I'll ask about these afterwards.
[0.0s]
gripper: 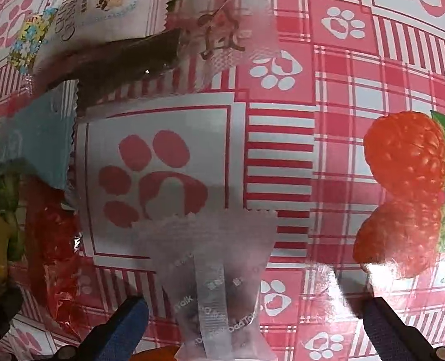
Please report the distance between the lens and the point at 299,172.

10.4 cm or so.

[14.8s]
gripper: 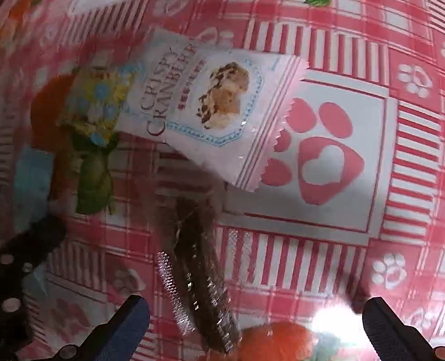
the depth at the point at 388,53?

I'd say 11.0 cm.

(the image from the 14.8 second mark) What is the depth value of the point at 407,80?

10.9 cm or so.

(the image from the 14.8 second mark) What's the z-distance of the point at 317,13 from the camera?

Depth: 11.7 cm.

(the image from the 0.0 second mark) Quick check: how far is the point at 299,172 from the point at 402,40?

It comes to 9.3 cm.

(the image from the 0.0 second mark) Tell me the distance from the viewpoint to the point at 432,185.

About 9.5 cm.

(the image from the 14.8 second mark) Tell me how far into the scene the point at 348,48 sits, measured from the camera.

11.5 cm.

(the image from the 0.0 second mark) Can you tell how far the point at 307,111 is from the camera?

The depth is 10.3 cm.

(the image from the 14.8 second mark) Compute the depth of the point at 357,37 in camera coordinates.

I'd say 11.4 cm.

